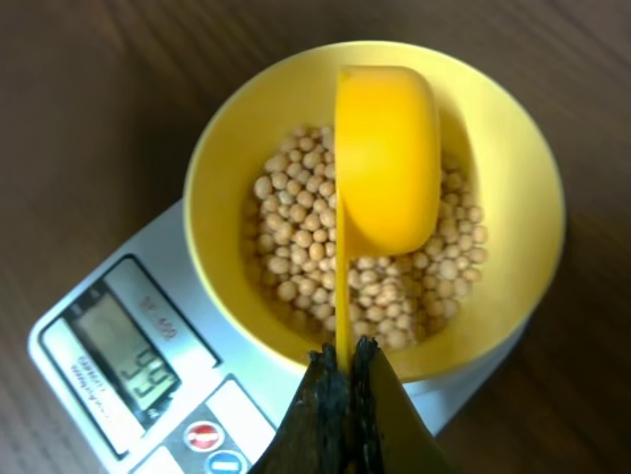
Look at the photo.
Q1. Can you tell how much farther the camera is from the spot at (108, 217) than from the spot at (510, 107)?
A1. approx. 9.2 cm

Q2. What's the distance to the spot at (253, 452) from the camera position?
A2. approx. 16.7 cm

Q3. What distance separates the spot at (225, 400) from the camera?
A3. approx. 17.4 cm

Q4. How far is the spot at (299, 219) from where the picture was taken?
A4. approx. 16.7 cm

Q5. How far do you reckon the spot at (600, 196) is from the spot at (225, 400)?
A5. approx. 21.2 cm

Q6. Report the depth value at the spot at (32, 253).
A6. approx. 22.5 cm

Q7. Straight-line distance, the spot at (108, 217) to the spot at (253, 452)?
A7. approx. 14.1 cm

